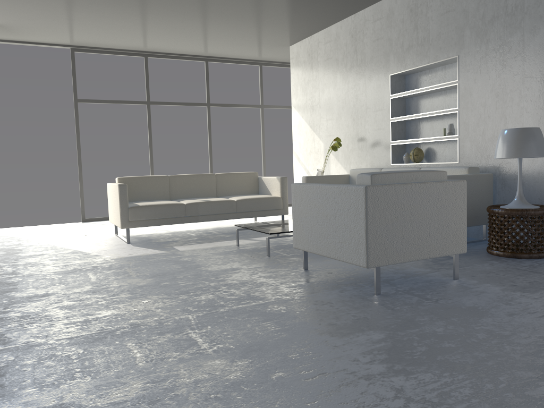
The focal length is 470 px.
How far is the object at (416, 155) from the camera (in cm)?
502.3
